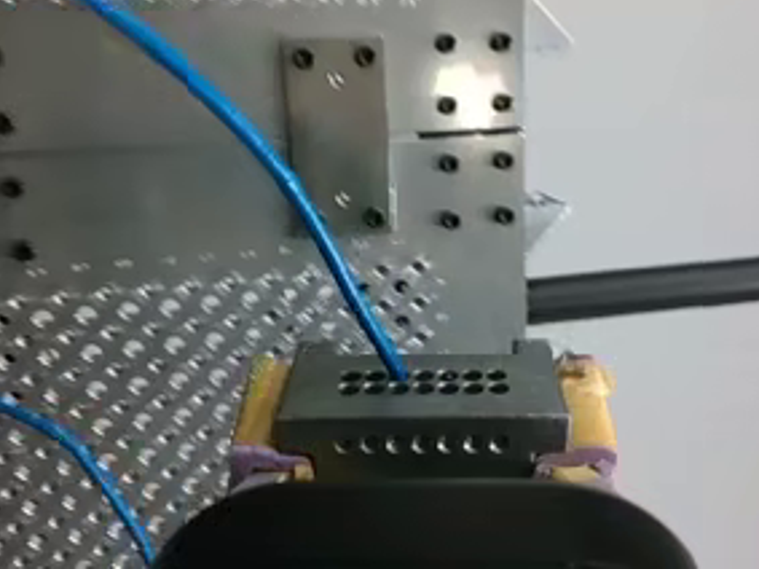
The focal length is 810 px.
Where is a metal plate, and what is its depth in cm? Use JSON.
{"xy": [333, 127], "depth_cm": 40.2}
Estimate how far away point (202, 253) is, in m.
0.407
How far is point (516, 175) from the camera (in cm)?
43.4
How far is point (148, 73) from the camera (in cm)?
38.1
